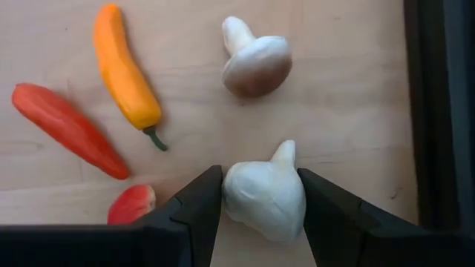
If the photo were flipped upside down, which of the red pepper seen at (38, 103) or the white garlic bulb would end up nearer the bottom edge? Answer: the red pepper
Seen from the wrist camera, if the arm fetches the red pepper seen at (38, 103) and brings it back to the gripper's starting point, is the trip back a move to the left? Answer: no
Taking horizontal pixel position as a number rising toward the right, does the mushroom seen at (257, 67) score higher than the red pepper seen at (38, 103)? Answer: yes
